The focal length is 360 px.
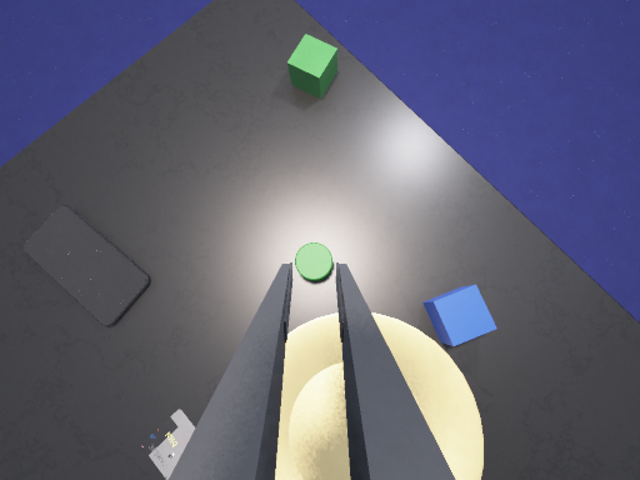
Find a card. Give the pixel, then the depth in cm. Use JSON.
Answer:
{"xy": [169, 443], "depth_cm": 38.2}

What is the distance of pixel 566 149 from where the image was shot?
129.1cm

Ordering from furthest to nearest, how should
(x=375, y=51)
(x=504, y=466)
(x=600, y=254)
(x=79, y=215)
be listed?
(x=375, y=51)
(x=600, y=254)
(x=79, y=215)
(x=504, y=466)

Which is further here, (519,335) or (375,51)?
(375,51)

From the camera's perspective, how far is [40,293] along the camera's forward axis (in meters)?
0.420

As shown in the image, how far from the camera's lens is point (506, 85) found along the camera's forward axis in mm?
1348

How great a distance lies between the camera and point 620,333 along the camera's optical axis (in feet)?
1.254

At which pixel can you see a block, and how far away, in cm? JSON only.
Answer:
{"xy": [459, 315], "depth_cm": 35.0}

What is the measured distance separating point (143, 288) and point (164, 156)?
0.526 feet

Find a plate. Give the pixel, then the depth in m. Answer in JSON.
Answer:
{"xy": [324, 406], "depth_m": 0.379}

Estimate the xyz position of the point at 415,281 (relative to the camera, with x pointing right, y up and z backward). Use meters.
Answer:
(0.106, -0.046, -0.402)

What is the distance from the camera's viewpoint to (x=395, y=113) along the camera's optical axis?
0.441 m

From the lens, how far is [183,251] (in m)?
0.421

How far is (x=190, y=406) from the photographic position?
38.9cm

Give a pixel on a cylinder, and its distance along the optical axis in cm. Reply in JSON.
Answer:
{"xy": [314, 261], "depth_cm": 38.8}

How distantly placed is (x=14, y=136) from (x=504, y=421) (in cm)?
181.5

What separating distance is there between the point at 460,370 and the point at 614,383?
0.155 metres

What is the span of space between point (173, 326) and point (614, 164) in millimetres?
1522

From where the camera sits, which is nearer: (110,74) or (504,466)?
(504,466)

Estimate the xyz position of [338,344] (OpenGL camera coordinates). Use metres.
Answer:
(0.019, -0.110, -0.383)

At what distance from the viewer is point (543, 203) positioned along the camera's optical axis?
1259mm
